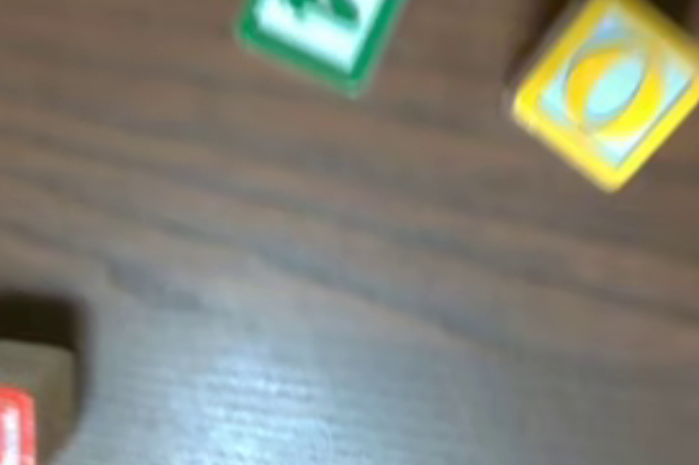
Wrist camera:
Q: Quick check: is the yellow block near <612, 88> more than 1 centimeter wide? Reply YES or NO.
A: YES.
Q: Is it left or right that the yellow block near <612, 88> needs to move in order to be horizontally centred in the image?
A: left
